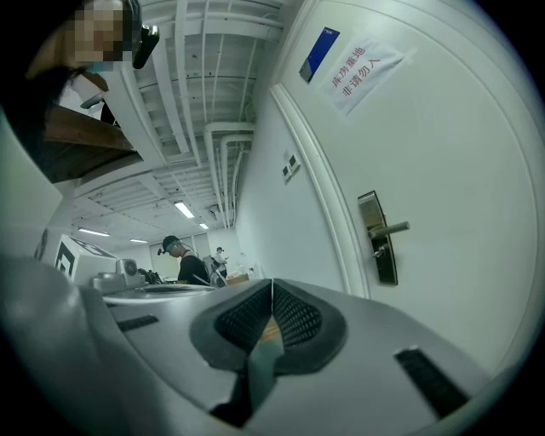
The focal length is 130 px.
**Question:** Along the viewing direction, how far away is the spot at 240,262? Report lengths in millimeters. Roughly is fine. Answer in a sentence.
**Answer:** The spot at 240,262 sits about 3952 millimetres away.

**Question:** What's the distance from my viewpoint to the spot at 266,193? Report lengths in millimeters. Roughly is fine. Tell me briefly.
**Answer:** 1252 millimetres from the camera.

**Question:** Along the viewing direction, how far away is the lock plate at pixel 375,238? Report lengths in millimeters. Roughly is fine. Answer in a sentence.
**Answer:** It's roughly 359 millimetres from the lens.

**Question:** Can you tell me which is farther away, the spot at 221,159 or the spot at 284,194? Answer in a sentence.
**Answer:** The more distant is the spot at 221,159.

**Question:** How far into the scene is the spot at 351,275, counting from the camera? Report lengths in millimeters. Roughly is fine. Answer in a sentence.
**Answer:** It's about 474 millimetres away.

